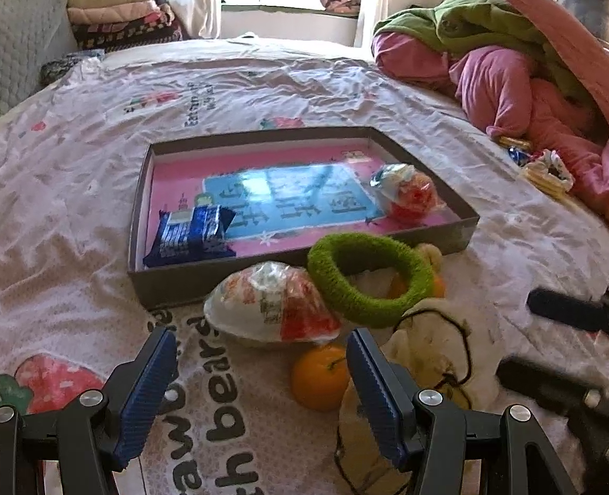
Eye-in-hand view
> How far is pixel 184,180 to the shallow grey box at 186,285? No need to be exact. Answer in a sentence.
My estimate is 172 millimeters.
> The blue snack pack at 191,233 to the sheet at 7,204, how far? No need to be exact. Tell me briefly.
267 millimeters or so.
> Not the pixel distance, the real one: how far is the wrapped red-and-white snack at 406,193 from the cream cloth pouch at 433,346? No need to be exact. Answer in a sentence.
The distance is about 167 millimeters.
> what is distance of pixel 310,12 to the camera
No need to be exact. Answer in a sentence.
It's roughly 2384 millimeters from the lens.
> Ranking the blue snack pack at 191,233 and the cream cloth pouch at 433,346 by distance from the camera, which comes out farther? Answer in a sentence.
The blue snack pack, it's more distant.
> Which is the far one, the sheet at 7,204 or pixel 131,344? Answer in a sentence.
The sheet at 7,204 lies farther out.
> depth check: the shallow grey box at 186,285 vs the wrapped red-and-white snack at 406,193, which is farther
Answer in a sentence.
The wrapped red-and-white snack is further away.
